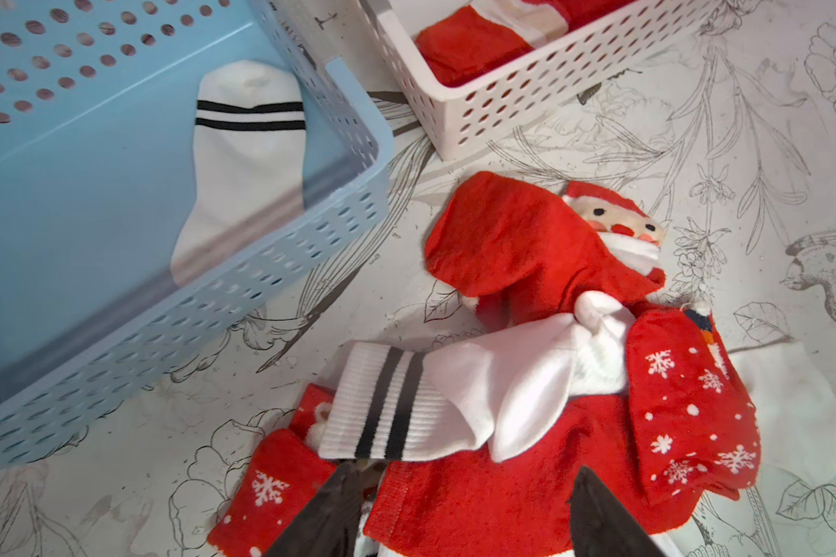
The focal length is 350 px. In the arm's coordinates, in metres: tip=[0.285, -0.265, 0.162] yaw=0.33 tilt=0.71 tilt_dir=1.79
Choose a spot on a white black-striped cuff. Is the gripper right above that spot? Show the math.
White black-striped cuff: at (392, 420)
Spot straight below the gripper: (452, 434)
Offset right in the image ≈ -0.032 m
Offset up in the image ≈ 0.005 m
Image right, in the arm's axes = (cos(yaw), sin(yaw)) = (cos(0.33), sin(0.33)) = (0.946, 0.324)
Image up, in the arm's axes = (-sin(yaw), cos(yaw)) = (-0.324, 0.946)
Move = offset right × image right + offset up × image up = -0.032 × (0.946, 0.324) + 0.005 × (-0.324, 0.946) = (-0.032, -0.006) m
Goal = tip + move = (0.285, -0.265) + (-0.032, -0.006) = (0.253, -0.271) m
Distance to move = √((-0.032)² + (-0.006)²) = 0.033 m
Lined up (within 0.02 m)? 0.033 ≥ 0.02, so no
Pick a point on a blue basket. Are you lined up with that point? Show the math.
Blue basket: at (100, 57)
Spot straight below the gripper: (452, 434)
Offset right in the image ≈ -0.244 m
Offset up in the image ≈ 0.230 m
Image right, in the arm's axes = (cos(yaw), sin(yaw)) = (cos(0.33), sin(0.33)) = (0.946, 0.324)
Image up, in the arm's axes = (-sin(yaw), cos(yaw)) = (-0.324, 0.946)
Move = offset right × image right + offset up × image up = -0.244 × (0.946, 0.324) + 0.230 × (-0.324, 0.946) = (-0.305, 0.139) m
Goal = tip + move = (0.285, -0.265) + (-0.305, 0.139) = (-0.020, -0.126) m
Distance to move = √((-0.305)² + 0.139²) = 0.335 m
Lined up (within 0.02 m)? 0.335 ≥ 0.02, so no
